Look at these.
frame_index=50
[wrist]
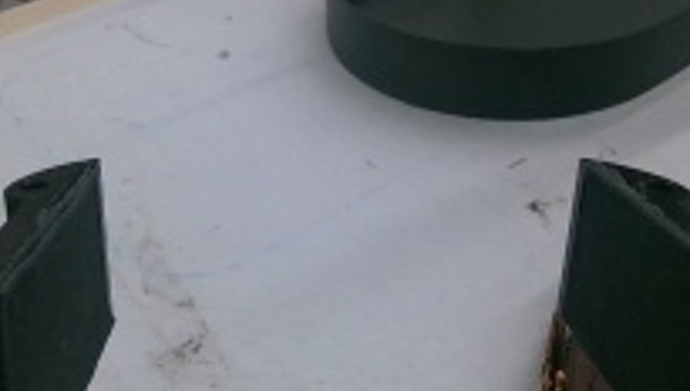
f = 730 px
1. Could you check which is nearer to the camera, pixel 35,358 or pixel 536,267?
Pixel 35,358.
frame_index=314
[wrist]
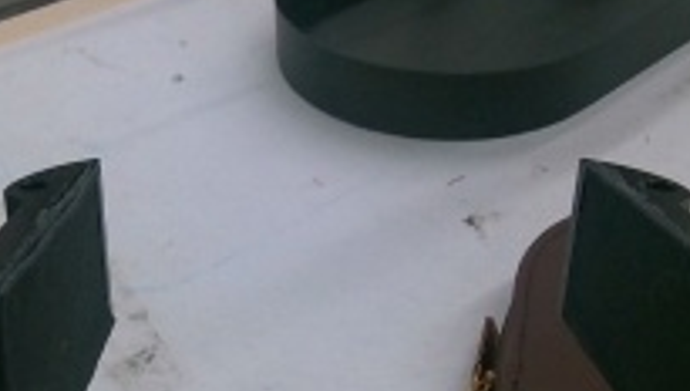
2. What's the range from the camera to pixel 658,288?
About 9.1 centimetres.
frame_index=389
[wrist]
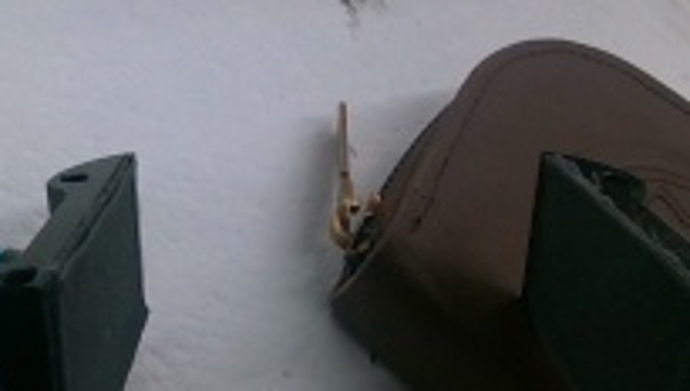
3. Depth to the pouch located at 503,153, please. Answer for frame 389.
About 13.1 centimetres.
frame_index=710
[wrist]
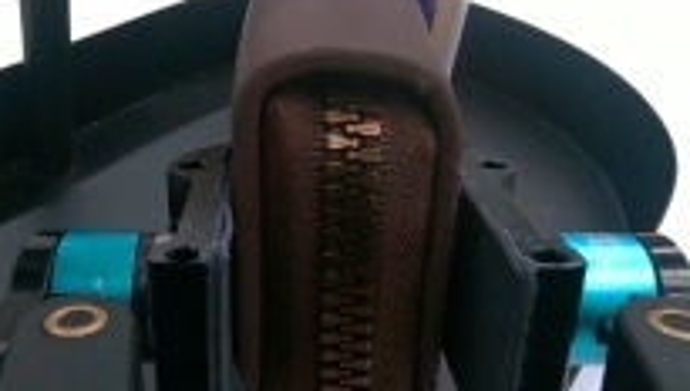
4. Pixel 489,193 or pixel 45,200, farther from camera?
Pixel 45,200.
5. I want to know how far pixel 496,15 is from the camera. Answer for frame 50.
About 33.6 centimetres.
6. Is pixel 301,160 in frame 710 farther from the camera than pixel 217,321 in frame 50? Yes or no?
No.
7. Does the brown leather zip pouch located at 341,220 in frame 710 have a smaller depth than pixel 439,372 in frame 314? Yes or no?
Yes.
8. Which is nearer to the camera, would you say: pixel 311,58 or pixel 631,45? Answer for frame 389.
Pixel 311,58.
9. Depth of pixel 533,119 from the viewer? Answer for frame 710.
About 26.1 centimetres.
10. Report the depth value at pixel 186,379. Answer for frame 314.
About 20.5 centimetres.
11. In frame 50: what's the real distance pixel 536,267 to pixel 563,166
About 4.9 centimetres.
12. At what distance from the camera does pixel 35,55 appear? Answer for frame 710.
About 17.6 centimetres.
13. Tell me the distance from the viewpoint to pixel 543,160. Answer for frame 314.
About 28.1 centimetres.
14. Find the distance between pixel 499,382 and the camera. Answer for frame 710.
About 8.2 centimetres.
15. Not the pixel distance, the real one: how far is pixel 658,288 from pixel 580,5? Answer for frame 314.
About 31.8 centimetres.
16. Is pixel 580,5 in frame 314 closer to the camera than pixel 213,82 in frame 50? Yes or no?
No.
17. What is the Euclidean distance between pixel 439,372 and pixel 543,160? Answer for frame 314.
About 10.8 centimetres.
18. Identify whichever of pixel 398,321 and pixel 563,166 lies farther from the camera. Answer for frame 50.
Pixel 563,166.
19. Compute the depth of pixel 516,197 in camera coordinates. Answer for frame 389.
About 12.5 centimetres.
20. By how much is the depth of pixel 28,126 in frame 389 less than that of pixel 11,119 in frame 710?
7.0 centimetres.
